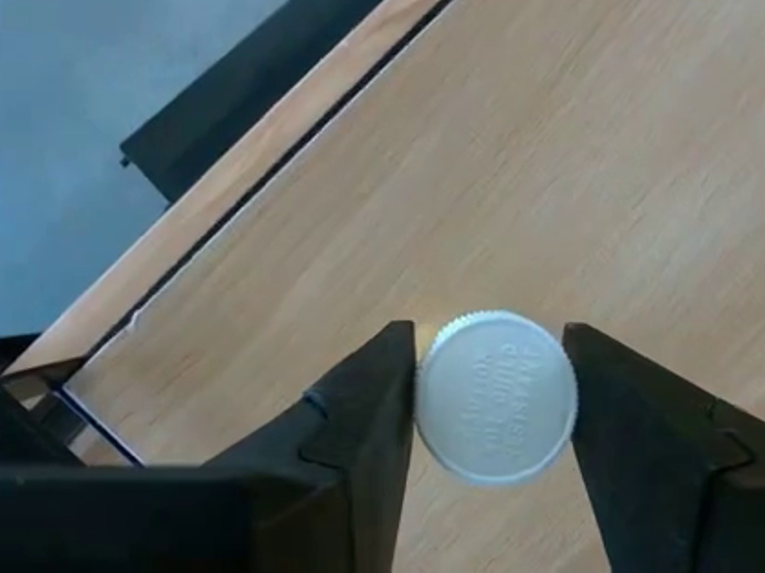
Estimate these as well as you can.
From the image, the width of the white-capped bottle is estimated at 1.0 in.
